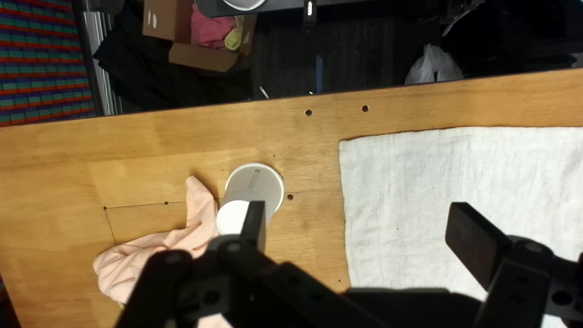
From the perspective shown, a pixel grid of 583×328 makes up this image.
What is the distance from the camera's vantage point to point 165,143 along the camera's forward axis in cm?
52.6

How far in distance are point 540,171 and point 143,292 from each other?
1.836 feet

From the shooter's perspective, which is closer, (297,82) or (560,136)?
(560,136)

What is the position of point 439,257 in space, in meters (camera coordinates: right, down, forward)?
(0.234, 0.148, 0.536)

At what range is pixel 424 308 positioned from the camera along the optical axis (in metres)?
0.09

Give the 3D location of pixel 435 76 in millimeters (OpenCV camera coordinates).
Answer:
(506, -309, 1198)

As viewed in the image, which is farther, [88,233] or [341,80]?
[341,80]

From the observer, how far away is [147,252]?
53.7 centimetres

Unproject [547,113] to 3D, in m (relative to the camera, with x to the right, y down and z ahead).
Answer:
(0.353, -0.069, 0.468)

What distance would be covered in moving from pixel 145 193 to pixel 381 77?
113.9 centimetres

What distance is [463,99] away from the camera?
471 mm

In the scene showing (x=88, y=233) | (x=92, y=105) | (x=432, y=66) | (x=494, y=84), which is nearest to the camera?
(x=494, y=84)

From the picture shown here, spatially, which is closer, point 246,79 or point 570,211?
point 570,211

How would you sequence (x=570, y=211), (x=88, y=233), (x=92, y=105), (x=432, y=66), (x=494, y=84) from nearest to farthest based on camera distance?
(x=494, y=84) < (x=570, y=211) < (x=88, y=233) < (x=432, y=66) < (x=92, y=105)

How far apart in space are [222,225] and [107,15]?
1254 millimetres

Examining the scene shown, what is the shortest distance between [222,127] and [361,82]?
1041 mm

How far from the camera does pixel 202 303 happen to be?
112mm

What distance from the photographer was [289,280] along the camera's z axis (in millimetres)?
91

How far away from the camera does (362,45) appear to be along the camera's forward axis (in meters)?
1.39

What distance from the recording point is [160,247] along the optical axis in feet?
1.78

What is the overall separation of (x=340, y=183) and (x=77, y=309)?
53.6cm

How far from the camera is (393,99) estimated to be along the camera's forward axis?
1.570 feet

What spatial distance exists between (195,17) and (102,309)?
40.83 inches
